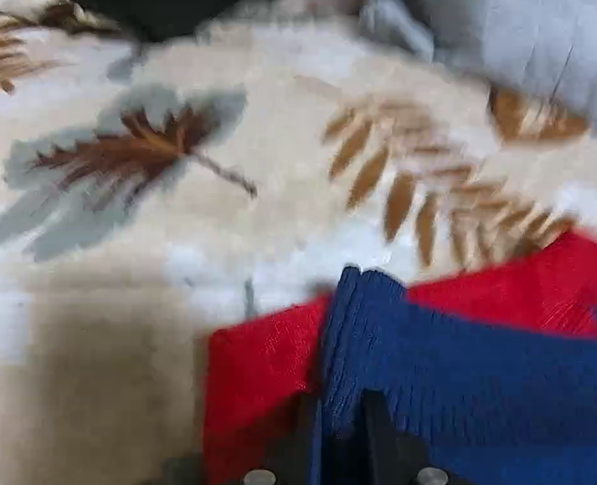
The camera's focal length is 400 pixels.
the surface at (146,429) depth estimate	11.3 centimetres
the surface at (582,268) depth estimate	15.5 centimetres
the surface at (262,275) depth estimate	15.7 centimetres
